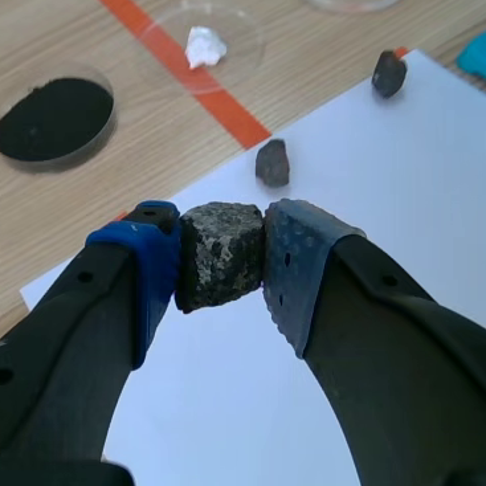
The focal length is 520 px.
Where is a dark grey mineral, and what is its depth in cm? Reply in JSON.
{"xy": [221, 258], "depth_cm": 13.7}
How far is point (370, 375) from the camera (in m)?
0.100
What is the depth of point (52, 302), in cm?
9.4
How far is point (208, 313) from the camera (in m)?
0.273
